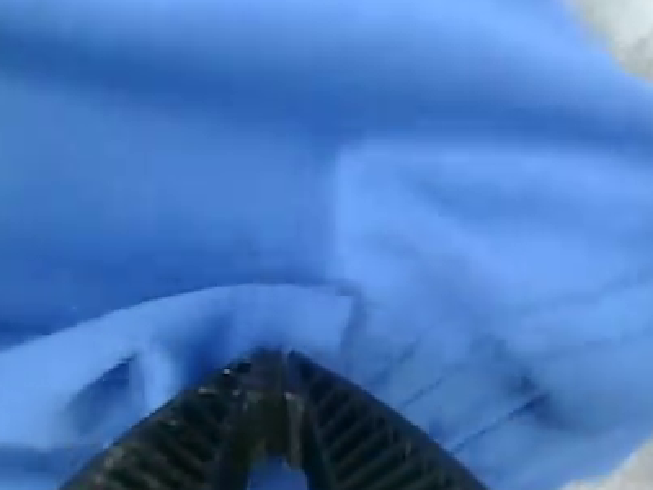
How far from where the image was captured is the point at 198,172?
5.24 inches

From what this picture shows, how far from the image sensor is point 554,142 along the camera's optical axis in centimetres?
12.6

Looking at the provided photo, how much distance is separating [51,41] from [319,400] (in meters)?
0.073

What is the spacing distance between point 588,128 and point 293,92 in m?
0.050

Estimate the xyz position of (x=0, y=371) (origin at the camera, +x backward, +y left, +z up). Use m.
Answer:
(-0.138, 0.060, -0.024)

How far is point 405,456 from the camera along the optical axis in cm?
10.3

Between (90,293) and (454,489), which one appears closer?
(454,489)

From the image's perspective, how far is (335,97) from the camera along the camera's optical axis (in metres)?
0.126

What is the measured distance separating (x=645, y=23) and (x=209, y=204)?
0.083 meters

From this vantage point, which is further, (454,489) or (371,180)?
(371,180)

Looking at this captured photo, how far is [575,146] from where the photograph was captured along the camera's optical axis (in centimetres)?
12.6

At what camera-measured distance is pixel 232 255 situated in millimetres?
138

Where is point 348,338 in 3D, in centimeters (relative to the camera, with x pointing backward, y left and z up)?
(-14.0, -0.4, -1.8)

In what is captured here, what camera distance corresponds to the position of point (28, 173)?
0.435 feet

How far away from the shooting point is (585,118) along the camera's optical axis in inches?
4.88

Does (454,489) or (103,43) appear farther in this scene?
(103,43)

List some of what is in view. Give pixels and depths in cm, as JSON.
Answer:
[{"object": "blue shirt", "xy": [306, 136], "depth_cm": 13.1}]

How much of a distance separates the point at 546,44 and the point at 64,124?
3.22 inches
